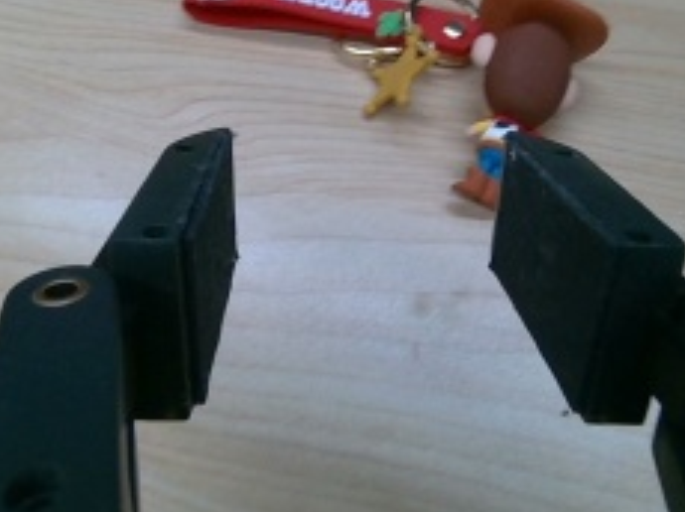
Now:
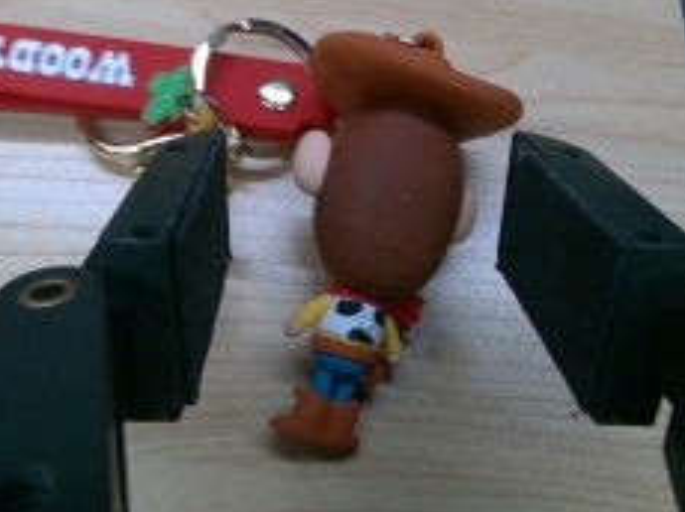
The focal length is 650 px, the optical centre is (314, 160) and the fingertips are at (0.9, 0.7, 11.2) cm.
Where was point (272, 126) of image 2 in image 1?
[452, 46]
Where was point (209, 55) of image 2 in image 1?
[414, 6]
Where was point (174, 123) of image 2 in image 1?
[393, 39]
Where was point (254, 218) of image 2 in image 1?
[437, 99]
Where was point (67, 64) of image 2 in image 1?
[331, 2]
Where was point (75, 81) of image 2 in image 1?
[336, 12]
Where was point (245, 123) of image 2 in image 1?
[437, 41]
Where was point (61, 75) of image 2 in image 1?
[327, 8]
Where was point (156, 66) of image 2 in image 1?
[383, 8]
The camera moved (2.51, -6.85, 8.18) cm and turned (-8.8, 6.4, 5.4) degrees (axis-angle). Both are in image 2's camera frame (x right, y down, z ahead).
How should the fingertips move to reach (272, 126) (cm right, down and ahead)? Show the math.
Match in image 1: (452, 46)
Lens distortion: small
Corrected for the turn = (452, 46) rotated by (8.8, -6.4, -5.4) degrees = (365, -67)
Parallax in y = -67 - 126 = -193 px
Pixels from centre = -67 - 160 = -227 px
Depth = (focal length * move down - pixels from centre * move ahead) / parallax = (650 * (-6.85) - (-227) * 8.18) / (-193) = (-4452.5 - (-1856.86)) / (-193) = -2595.64 / (-193) = 13.4 cm
Right of the camera = (x - centre x) * depth / focal length = (272 - 314) * 13.4 / 650 = -0.9 cm
Down from the camera = (y - centre y) * depth / focal length = (126 - 160) * 13.4 / 650 = -0.7 cm
From the fingertips = (right, down, depth) - fingertips = (-0.9, -0.7, 13.4) - (0.9, 0.7, 11.2) = (-1.8, -1.4, 2.2) cm
Would closing now pinch that exact spot? no
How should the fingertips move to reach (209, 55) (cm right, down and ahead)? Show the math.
Match in image 1: (414, 6)
Lens distortion: small
Corrected for the turn = (414, 6) rotated by (8.8, -6.4, -5.4) degrees = (323, -108)
Parallax in y = -108 - 55 = -163 px
Pixels from centre = -108 - 160 = -268 px
Depth = (focal length * move down - pixels from centre * move ahead) / parallax = (650 * (-6.85) - (-268) * 8.18) / (-163) = (-4452.5 - (-2192.24)) / (-163) = -2260.26 / (-163) = 13.9 cm
Right of the camera = (x - centre x) * depth / focal length = (209 - 314) * 13.9 / 650 = -2.2 cm
Down from the camera = (y - centre y) * depth / focal length = (55 - 160) * 13.9 / 650 = -2.2 cm
From the fingertips = (right, down, depth) - fingertips = (-2.2, -2.2, 13.9) - (0.9, 0.7, 11.2) = (-3.1, -2.9, 2.7) cm
Would closing now pinch that exact spot? no
